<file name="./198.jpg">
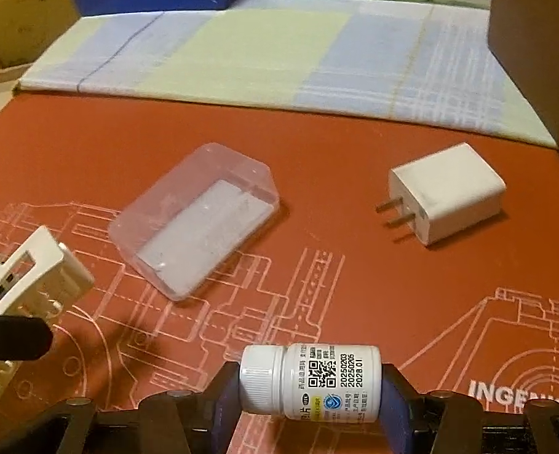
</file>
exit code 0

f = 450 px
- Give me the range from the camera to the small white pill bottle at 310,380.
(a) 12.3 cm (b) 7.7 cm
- (a)
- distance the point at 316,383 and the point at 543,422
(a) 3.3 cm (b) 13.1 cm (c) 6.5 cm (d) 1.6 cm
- (c)
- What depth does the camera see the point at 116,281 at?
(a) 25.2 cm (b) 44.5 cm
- (a)
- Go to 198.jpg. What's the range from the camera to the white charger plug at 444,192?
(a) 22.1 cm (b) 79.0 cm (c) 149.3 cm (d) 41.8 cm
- (a)
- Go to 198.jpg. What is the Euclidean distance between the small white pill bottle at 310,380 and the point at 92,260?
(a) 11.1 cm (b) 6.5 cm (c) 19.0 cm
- (c)
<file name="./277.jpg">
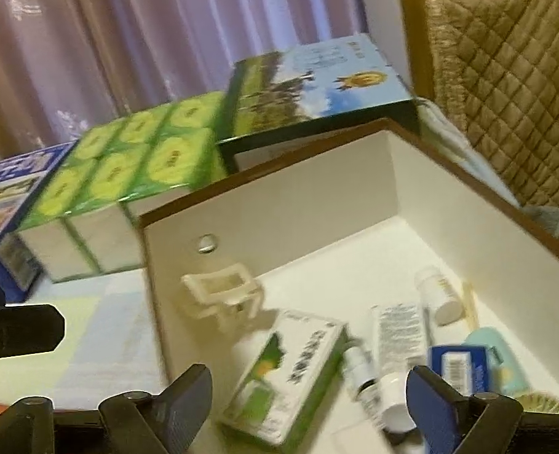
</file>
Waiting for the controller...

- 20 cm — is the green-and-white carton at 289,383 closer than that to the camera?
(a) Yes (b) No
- (b)
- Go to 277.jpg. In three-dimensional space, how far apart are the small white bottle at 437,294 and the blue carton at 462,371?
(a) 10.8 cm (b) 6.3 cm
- (a)
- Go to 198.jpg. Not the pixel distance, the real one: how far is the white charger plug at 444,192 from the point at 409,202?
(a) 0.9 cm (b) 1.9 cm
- (b)
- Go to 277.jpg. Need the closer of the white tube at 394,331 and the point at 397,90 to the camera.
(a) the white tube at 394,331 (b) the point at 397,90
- (a)
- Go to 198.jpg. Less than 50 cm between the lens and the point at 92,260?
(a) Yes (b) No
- (a)
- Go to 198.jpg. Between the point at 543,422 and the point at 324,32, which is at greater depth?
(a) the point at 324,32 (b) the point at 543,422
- (a)
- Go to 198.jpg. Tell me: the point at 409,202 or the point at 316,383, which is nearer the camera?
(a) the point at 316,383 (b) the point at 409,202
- (a)
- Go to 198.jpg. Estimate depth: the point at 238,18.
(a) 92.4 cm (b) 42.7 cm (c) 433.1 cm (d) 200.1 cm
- (b)
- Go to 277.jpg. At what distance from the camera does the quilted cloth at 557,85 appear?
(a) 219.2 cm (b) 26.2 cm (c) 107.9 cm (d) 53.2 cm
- (d)
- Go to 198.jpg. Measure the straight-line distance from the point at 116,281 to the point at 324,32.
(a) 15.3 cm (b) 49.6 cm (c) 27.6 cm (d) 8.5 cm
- (c)
